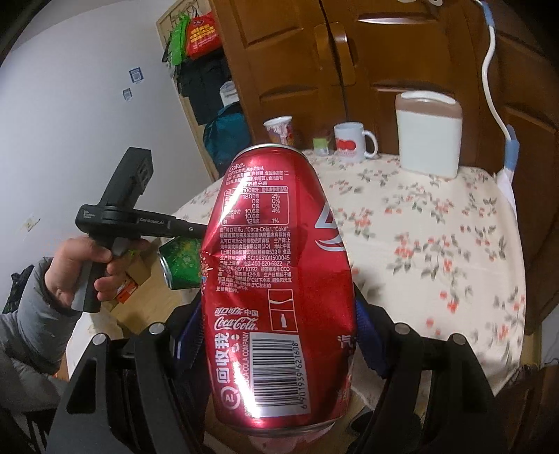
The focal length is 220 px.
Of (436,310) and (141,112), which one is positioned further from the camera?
(141,112)

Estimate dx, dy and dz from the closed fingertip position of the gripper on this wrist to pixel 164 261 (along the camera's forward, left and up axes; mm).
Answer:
(106, 138, 0)

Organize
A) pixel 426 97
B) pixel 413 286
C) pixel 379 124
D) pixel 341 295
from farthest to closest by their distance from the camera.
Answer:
1. pixel 379 124
2. pixel 426 97
3. pixel 413 286
4. pixel 341 295

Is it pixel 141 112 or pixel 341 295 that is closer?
pixel 341 295

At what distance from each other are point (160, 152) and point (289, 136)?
5.905 feet

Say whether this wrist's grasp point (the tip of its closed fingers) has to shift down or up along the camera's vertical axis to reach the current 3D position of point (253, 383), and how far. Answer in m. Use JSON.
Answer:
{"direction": "down", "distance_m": 0.019}

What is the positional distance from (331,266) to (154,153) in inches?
90.16

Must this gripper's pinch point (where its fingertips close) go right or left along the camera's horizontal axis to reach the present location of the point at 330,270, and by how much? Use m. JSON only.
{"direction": "right", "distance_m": 0.024}

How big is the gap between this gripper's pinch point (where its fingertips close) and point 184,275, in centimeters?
16.0

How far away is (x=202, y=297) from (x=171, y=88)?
2.473 meters

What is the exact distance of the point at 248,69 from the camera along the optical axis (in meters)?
0.650

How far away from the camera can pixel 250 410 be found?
0.188 ft

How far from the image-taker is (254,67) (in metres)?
0.631

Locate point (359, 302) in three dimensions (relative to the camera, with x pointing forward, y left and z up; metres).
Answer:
(0.096, -0.040, -0.034)

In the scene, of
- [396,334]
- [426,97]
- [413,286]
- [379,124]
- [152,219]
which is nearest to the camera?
[396,334]

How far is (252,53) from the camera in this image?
23.23 inches

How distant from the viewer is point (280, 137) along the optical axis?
2.167 feet

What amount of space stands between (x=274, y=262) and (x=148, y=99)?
2359 millimetres

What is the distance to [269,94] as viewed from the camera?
687mm

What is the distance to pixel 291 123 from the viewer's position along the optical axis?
2.136 ft

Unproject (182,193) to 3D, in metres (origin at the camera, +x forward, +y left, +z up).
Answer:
(2.212, 1.056, 0.429)

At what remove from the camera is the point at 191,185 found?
227.8 cm

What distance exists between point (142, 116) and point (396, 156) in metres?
2.169

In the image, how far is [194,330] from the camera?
81 millimetres

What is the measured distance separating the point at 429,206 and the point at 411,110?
0.233m

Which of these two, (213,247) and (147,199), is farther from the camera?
(147,199)

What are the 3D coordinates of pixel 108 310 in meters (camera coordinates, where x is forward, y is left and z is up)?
(1.388, 1.496, -0.698)
